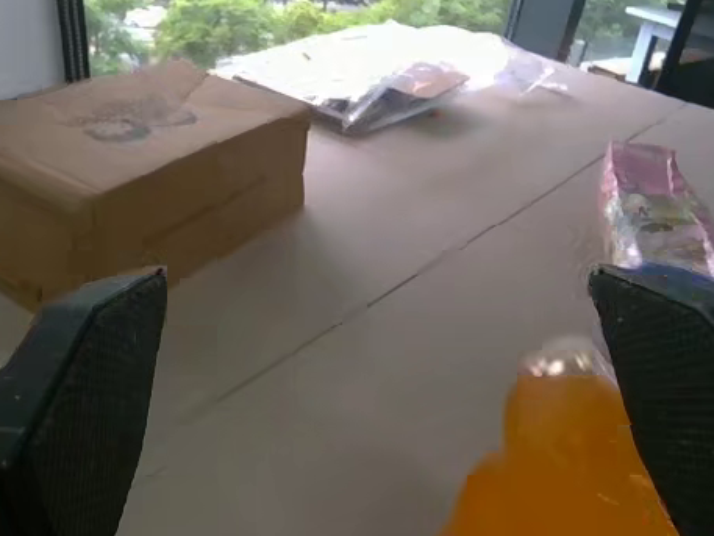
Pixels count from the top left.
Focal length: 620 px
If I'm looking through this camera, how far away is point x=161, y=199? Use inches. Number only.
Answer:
13
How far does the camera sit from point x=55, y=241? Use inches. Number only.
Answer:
12
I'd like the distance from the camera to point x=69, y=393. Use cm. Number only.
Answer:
6
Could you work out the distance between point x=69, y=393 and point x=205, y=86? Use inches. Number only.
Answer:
16
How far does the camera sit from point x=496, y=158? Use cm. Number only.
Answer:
57
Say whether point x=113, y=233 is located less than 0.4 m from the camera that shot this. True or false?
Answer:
true
